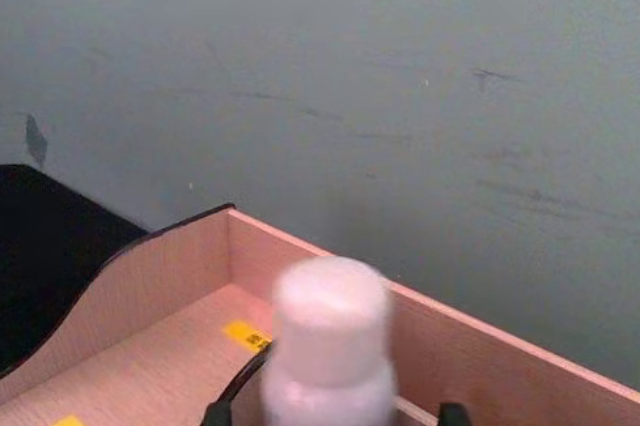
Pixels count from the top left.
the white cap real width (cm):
3
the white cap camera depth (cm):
15
